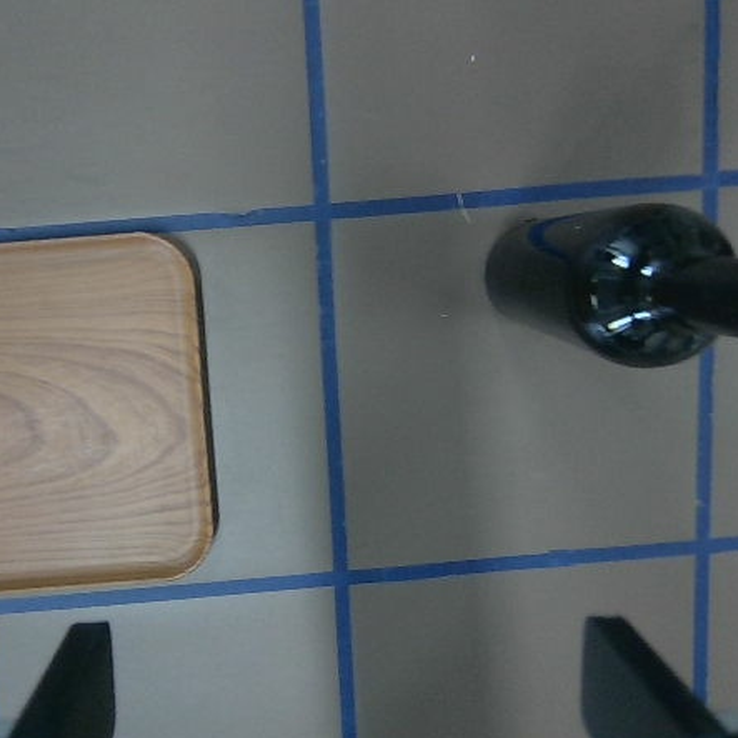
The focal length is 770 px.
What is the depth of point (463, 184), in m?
0.48
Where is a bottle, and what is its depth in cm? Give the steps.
Pixel: (642, 284)
Opposite edges: (648, 204), (648, 365)
Apparent span = 365 − 204 = 161 px
Actual span ≈ 7.1 cm
Depth = focal length × actual span ÷ apparent span = 770 × 7.1 ÷ 161 = 34.0 cm
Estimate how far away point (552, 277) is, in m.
0.37
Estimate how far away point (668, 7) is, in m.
0.47
